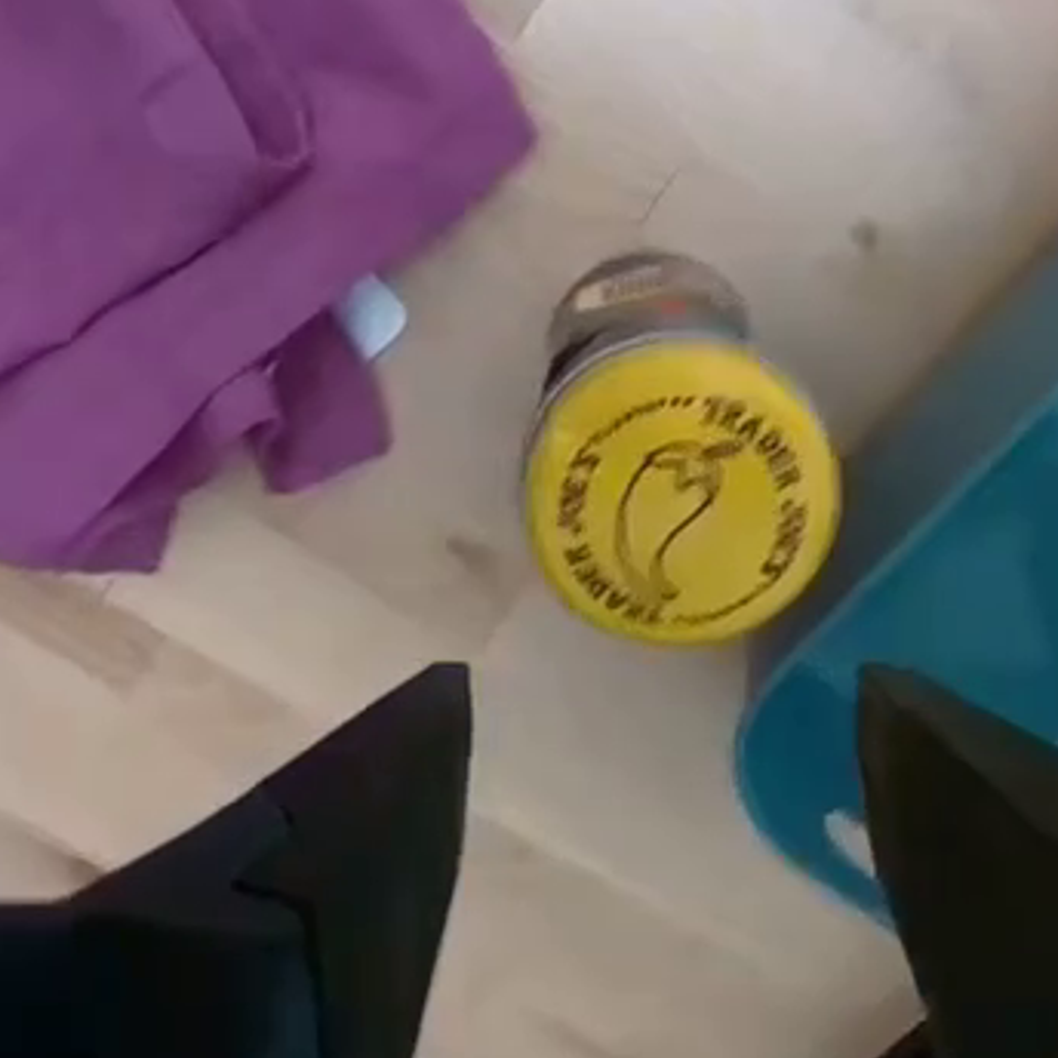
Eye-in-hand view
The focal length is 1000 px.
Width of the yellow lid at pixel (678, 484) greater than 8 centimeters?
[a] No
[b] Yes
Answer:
a
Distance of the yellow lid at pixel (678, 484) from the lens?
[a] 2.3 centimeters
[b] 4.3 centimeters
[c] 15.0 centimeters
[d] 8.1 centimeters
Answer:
c
